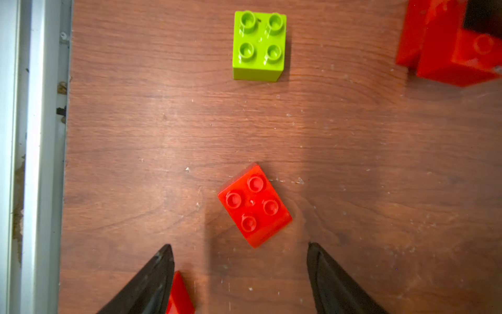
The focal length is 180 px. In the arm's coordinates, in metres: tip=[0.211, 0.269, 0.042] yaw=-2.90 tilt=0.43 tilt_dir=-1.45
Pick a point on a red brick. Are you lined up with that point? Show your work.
Red brick: pixel (254, 205)
Going straight down, the gripper lands at: (242, 240)
Error right in the image ≈ 0.007 m
Error up in the image ≈ 0.021 m
Image right, in the arm's axes = (cos(yaw), sin(yaw)) = (cos(-2.90), sin(-2.90)) = (-0.971, -0.239)
Image up, in the arm's axes = (-sin(yaw), cos(yaw)) = (0.239, -0.971)
Move = error right × image right + error up × image up = 0.007 × (-0.971, -0.239) + 0.021 × (0.239, -0.971) = (-0.002, -0.022) m
Goal = tip + move = (0.211, 0.269) + (-0.002, -0.022) = (0.209, 0.247) m
Length of the move = √((-0.002)² + (-0.022)²) = 0.022 m
Lined up (within 0.02 m)? 0.022 ≥ 0.02, so no
